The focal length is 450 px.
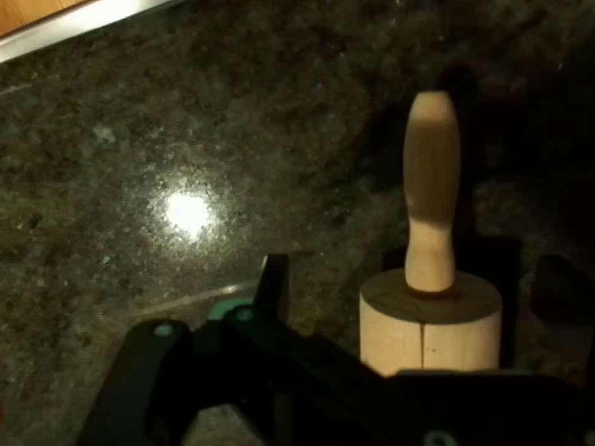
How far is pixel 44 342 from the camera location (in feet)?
0.908

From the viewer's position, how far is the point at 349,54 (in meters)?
0.210

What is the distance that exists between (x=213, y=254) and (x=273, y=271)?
0.111m

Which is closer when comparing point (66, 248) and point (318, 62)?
point (318, 62)

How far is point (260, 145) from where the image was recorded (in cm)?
22.7

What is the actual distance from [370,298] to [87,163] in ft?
0.525

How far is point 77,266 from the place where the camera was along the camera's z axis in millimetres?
259

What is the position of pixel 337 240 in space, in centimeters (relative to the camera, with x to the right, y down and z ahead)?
(2.1, 0.9, 23.7)

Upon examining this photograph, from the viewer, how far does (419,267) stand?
19.7 centimetres

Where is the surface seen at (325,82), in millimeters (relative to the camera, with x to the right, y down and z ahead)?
(14, -67, 215)

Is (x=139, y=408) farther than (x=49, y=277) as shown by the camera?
No

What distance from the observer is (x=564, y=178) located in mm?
214

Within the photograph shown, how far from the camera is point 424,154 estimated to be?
0.192 meters

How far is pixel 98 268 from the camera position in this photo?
0.846 feet

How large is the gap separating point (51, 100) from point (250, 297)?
141 mm

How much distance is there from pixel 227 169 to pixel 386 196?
81mm

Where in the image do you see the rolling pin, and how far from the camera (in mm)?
[431,248], 195 mm

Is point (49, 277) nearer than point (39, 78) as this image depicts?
No
